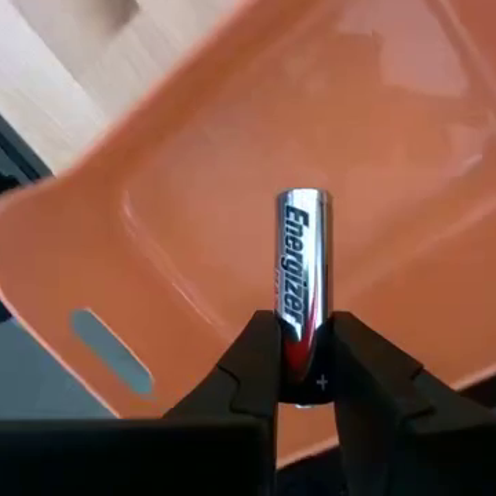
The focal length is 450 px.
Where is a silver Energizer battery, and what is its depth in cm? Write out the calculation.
Position in the image: (303, 309)
Edges: (303, 189), (303, 404)
Span in pixels = 404 − 189 = 215 px
Real span ≈ 4.7 cm
Distance = focal length × real span ÷ span in pixels = 450 × 4.7 ÷ 215 = 9.8 cm
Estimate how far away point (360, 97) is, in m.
0.187
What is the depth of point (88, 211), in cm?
20.4
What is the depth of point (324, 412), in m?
0.173
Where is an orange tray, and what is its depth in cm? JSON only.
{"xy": [416, 105], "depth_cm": 18.5}
